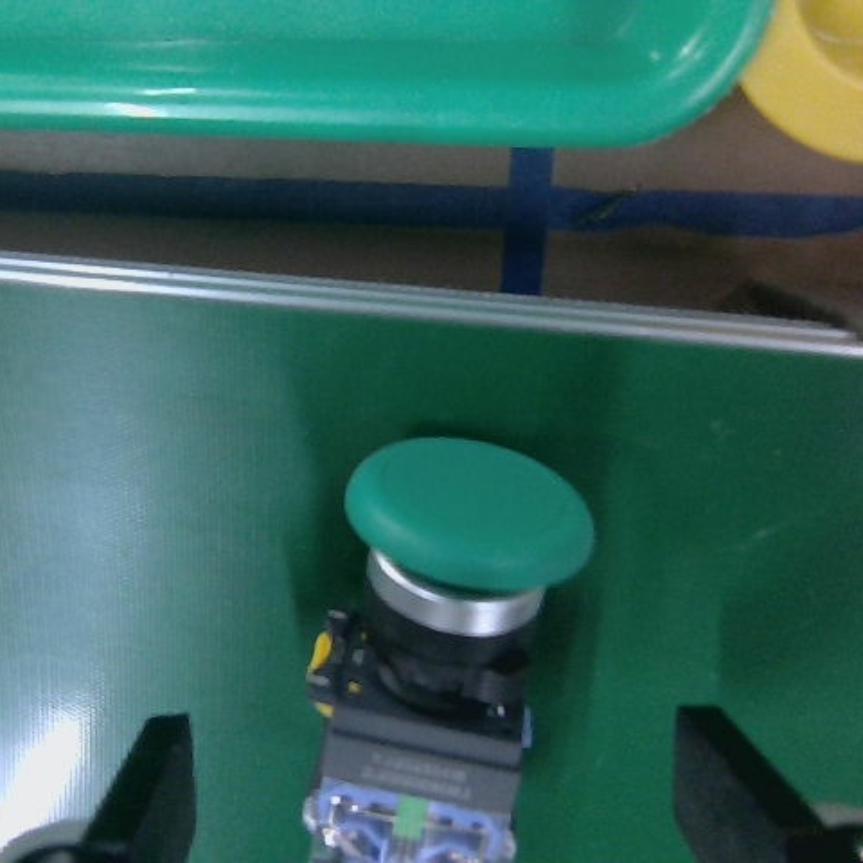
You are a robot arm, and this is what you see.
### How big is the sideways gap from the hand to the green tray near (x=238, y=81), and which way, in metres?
0.038 left

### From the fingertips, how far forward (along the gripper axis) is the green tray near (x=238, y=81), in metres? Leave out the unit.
0.025

